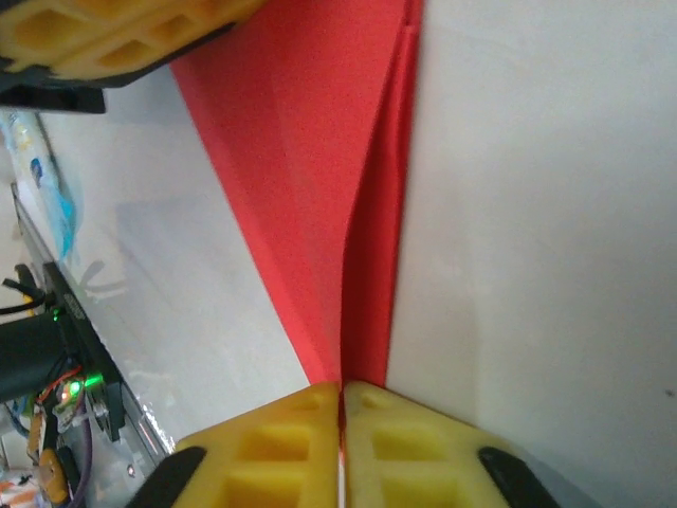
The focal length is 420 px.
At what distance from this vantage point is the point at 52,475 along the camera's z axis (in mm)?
615

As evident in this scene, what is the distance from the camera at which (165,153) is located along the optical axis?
148 millimetres

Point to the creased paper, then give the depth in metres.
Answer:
[349,191], 0.080 metres

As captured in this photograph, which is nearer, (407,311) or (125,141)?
(407,311)

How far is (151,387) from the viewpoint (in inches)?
9.08

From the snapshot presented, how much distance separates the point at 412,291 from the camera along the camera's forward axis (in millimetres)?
77

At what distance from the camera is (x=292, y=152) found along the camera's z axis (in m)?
0.091

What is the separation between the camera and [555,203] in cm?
5.5

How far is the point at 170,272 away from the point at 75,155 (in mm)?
139

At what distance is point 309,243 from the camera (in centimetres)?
9.4

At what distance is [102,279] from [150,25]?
9.21 inches

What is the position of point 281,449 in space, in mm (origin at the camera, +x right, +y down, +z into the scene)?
(-10, 35, 73)

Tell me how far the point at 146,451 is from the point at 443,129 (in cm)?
29.9

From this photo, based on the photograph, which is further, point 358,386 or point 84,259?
point 84,259

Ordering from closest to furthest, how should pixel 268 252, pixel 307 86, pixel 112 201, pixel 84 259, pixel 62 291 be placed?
1. pixel 307 86
2. pixel 268 252
3. pixel 112 201
4. pixel 84 259
5. pixel 62 291

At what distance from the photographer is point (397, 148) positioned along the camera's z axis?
0.070 m

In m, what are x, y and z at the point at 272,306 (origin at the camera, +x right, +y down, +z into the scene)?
(-0.018, 0.014, 0.115)

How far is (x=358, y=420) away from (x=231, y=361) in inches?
3.21
